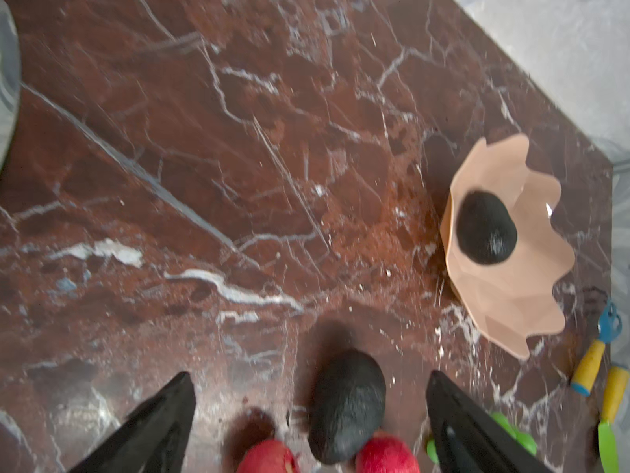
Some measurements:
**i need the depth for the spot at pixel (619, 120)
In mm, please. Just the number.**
593

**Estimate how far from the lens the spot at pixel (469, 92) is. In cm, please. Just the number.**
41.5

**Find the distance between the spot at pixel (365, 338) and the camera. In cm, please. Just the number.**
29.5

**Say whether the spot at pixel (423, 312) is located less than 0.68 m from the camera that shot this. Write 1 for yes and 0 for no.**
1

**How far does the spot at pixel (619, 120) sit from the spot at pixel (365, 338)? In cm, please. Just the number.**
76.3

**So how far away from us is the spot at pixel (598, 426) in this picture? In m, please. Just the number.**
0.518

